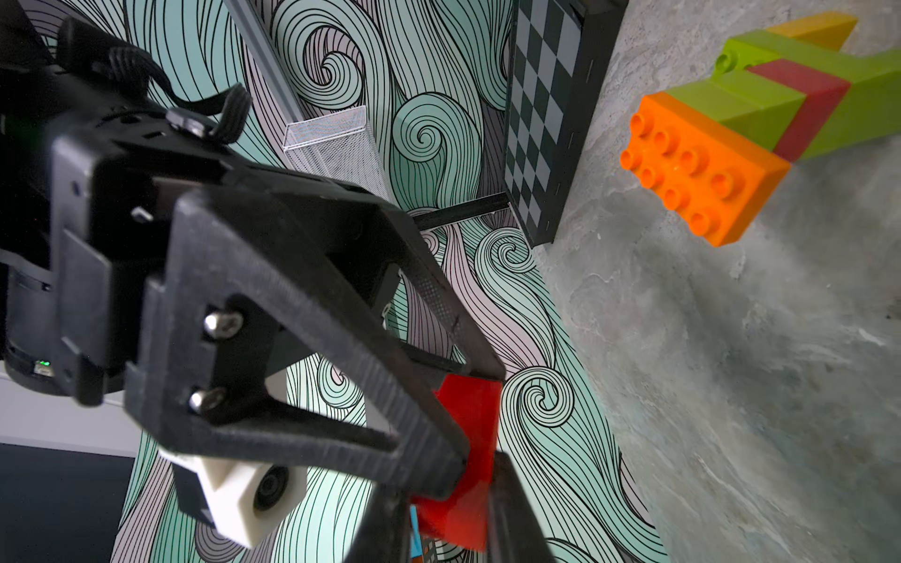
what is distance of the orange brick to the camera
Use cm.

11.8 centimetres.

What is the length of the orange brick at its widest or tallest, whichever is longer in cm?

6.0 centimetres.

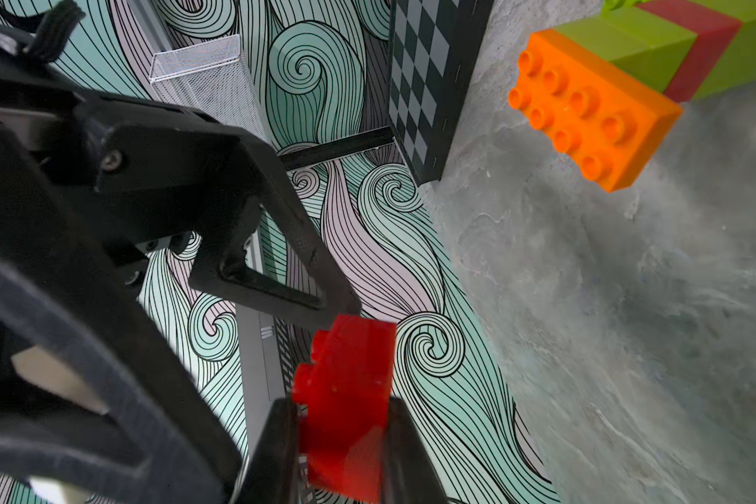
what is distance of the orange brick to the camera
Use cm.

12.0 centimetres.

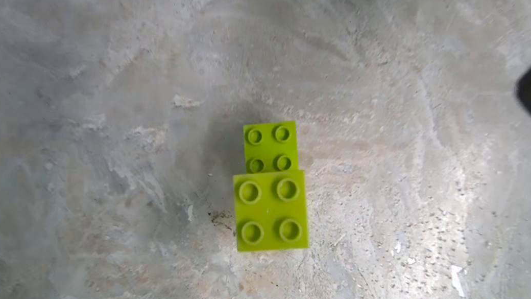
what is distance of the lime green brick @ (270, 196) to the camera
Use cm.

16.3 centimetres.

